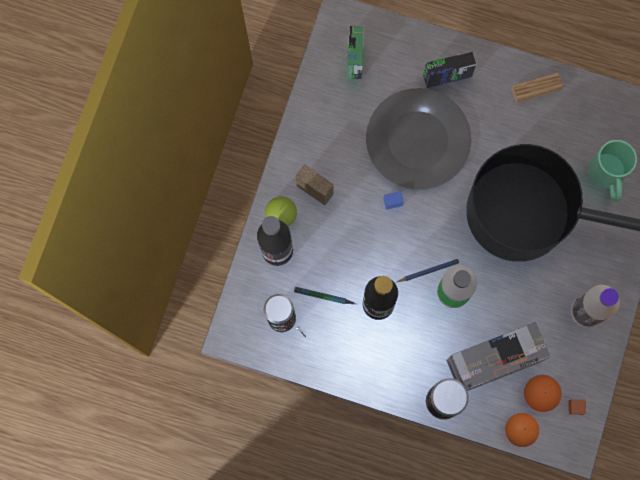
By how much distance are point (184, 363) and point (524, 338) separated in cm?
99.4

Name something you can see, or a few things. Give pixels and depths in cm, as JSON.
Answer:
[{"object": "can", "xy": [280, 313], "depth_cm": 202.6}]

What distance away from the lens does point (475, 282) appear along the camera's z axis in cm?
205.6

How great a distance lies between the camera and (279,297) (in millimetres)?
2032

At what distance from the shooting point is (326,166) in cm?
221.6

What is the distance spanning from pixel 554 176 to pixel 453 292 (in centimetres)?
32.9

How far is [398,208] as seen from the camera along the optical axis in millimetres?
2198

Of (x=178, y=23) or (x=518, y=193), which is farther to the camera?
(x=518, y=193)

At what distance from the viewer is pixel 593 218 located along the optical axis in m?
2.071

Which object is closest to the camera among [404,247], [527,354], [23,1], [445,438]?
[527,354]

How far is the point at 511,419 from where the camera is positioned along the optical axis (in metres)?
2.076

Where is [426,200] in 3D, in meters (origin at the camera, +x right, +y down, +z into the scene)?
(0.203, -0.075, 2.200)

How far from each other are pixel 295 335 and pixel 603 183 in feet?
2.117

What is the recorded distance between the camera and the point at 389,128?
2224mm

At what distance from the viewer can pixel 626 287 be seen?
7.095ft

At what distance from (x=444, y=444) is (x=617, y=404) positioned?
1.376 feet

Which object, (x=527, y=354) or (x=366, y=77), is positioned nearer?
(x=527, y=354)

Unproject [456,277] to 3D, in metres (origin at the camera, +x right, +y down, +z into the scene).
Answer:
(0.238, 0.066, 2.019)
